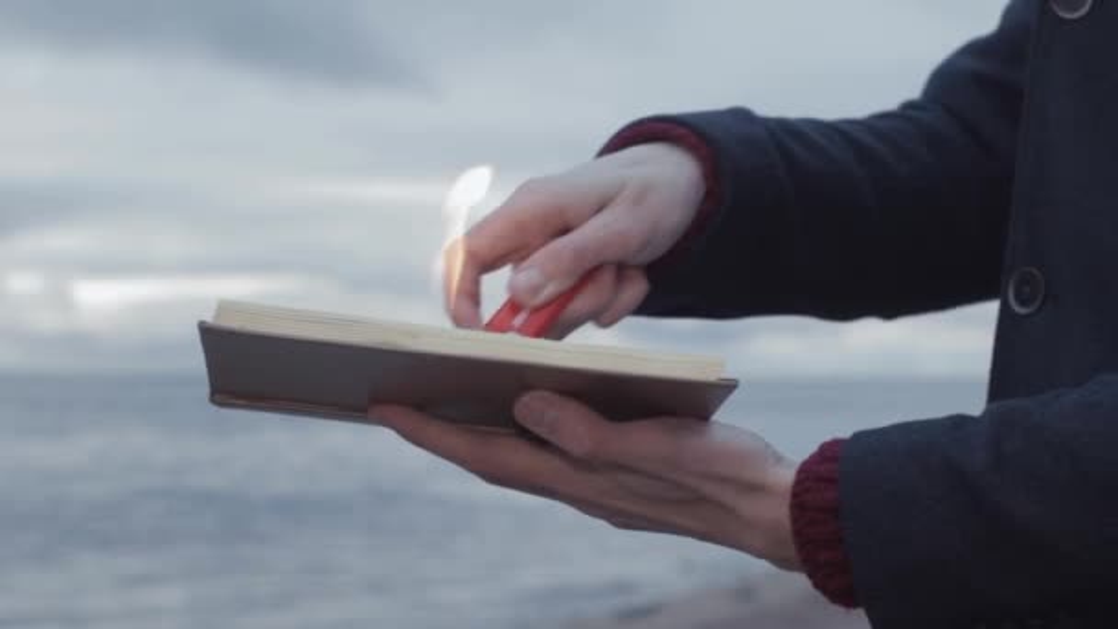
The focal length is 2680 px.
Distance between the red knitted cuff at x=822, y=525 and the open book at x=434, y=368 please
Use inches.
That's roughly 7.2 inches.
